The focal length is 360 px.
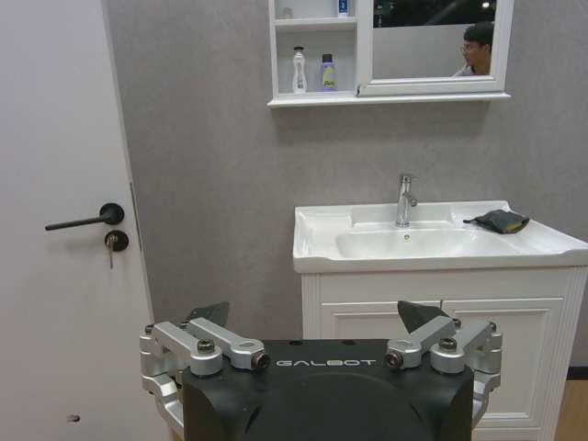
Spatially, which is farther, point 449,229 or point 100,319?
point 449,229

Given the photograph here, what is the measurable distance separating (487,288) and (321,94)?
77.7cm

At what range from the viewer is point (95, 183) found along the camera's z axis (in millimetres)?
804

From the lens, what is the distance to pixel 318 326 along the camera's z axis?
101.0cm

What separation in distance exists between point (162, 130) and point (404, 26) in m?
0.903

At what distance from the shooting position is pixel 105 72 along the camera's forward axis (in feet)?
2.480

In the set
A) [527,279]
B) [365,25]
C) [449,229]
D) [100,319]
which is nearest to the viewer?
[100,319]

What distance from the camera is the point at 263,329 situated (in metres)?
1.521

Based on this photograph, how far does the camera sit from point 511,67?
124.0cm

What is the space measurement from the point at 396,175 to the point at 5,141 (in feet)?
3.789

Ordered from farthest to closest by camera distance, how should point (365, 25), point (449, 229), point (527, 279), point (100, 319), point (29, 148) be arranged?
point (449, 229) → point (365, 25) → point (527, 279) → point (100, 319) → point (29, 148)

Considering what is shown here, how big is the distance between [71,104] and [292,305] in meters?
1.048

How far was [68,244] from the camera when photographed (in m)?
0.826

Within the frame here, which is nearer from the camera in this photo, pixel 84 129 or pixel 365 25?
pixel 84 129

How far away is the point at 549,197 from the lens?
4.483 ft

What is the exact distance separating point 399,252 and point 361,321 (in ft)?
1.225

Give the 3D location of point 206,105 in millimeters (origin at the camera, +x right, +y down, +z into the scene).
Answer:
(-322, -429, 1294)

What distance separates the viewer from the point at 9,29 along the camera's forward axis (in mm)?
719

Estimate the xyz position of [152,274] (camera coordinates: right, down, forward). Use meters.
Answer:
(-0.575, 0.199, 1.438)

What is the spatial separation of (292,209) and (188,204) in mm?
400

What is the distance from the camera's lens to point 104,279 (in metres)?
0.854

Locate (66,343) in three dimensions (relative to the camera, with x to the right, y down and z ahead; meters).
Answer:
(-0.565, 0.293, 0.880)
